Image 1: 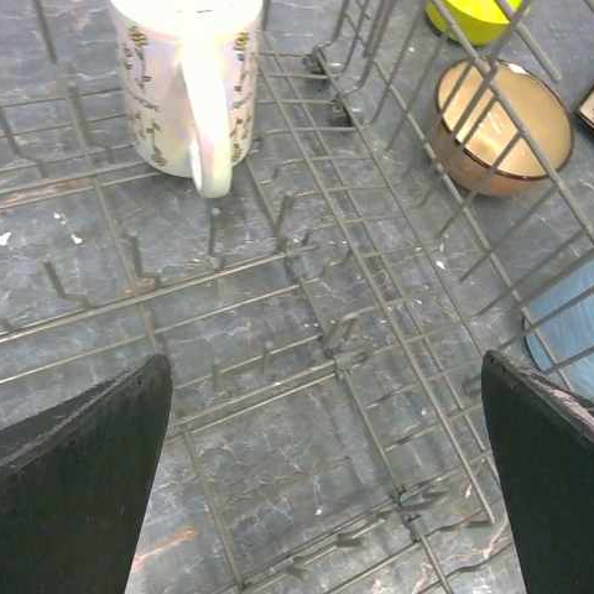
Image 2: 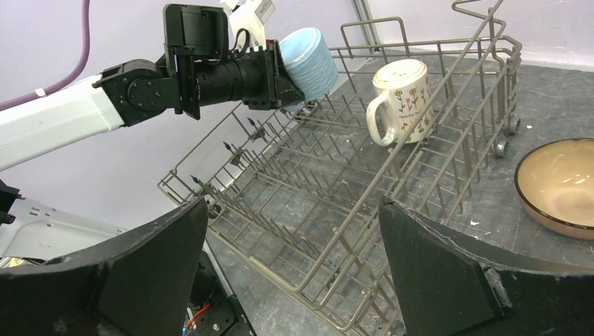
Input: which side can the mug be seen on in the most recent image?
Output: Right.
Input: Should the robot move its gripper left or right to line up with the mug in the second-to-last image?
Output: Left.
